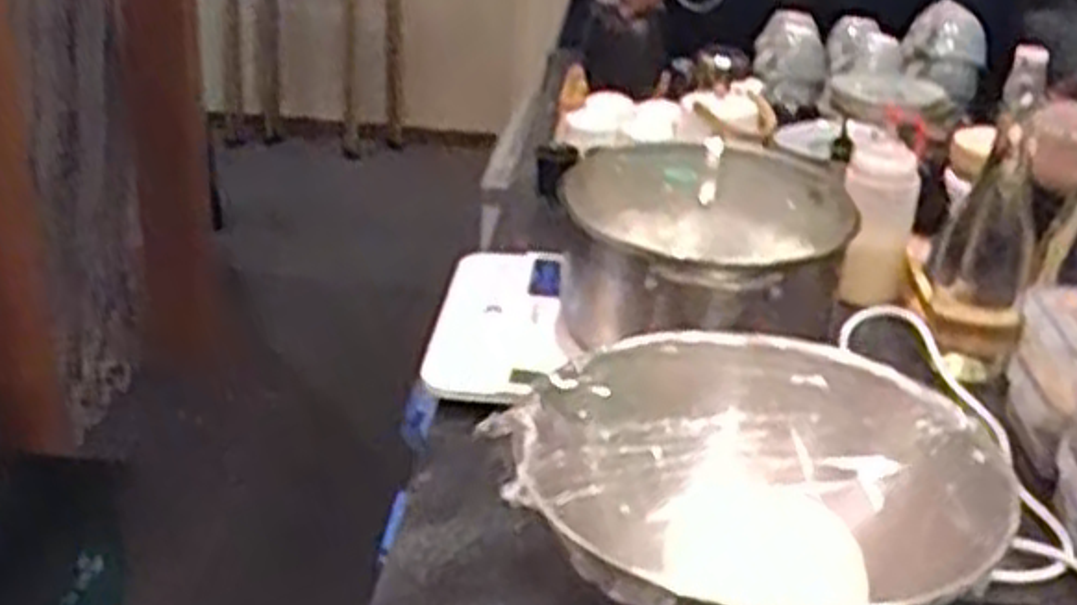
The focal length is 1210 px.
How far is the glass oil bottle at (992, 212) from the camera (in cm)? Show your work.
Opposite edges: (1031, 45), (953, 372)
True size ≈ 30.5 cm
Apparent size = √((1031 − 953)² + (372 − 45)²) = 336 px
Distance from the camera = focal length × true size / apparent size = 1210 × 30.5 / 336 = 109.8 cm
